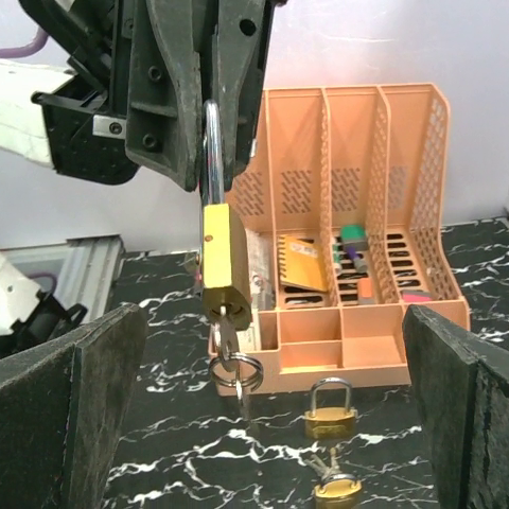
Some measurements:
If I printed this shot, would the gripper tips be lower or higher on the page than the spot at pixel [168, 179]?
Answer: lower
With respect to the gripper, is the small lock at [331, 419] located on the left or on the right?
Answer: right
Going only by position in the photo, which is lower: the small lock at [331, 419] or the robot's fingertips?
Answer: the small lock at [331, 419]
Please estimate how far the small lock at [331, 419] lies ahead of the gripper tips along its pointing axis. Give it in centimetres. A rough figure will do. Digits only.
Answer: 11
